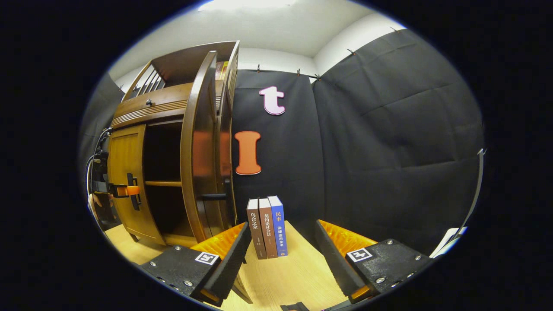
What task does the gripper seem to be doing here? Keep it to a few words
Possibly picking up or shelving books
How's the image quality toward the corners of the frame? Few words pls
Blacked out by the fisheye circle
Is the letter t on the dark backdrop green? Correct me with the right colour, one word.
Pink
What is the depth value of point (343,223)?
795 mm
